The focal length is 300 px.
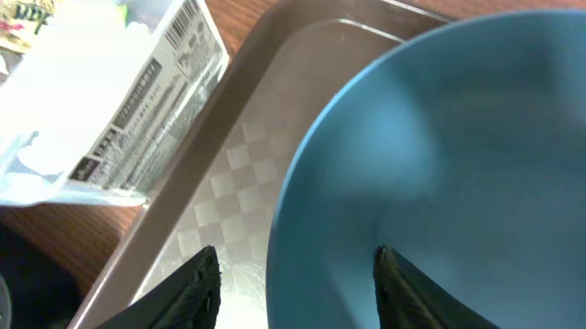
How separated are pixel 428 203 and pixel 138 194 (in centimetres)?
14.8

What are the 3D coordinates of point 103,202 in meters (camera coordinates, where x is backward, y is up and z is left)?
(-0.138, -0.019, 0.088)

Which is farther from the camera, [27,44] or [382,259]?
[27,44]

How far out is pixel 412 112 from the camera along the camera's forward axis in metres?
0.14

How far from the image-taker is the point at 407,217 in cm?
14.9

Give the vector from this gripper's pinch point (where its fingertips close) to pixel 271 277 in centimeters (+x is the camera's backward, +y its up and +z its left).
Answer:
(-0.9, -0.5, 0.6)

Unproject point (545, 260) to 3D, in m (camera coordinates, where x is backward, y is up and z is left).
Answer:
(-0.139, -0.046, -0.120)

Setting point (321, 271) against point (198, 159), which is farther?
point (198, 159)

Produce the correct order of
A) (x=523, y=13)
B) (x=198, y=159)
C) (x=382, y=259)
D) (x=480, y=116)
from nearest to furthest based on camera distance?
(x=382, y=259)
(x=523, y=13)
(x=480, y=116)
(x=198, y=159)

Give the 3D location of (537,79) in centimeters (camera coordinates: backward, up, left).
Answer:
(-13.2, 3.8, -11.0)

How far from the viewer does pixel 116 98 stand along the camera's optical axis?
111 mm

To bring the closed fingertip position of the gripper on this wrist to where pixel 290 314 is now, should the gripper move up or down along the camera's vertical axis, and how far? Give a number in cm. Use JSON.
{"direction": "down", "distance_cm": 2.1}

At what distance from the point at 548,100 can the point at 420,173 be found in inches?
2.57

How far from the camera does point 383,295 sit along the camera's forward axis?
0.09 metres

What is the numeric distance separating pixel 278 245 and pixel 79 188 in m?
0.08

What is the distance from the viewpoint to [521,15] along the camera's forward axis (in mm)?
115

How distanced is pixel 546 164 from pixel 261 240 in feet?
0.49

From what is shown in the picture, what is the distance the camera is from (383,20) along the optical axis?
17.6 cm

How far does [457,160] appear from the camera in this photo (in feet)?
0.49

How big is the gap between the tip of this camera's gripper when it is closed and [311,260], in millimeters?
33

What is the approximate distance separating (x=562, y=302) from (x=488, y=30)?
12.6 cm

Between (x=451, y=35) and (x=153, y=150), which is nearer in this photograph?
(x=451, y=35)

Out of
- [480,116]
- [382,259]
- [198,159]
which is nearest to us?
[382,259]

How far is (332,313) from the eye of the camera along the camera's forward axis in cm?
13.1

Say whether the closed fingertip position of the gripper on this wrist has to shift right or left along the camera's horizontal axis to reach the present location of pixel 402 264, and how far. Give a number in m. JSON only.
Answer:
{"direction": "right", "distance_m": 0.030}

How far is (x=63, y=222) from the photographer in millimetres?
171

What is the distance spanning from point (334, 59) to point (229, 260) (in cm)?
12.8
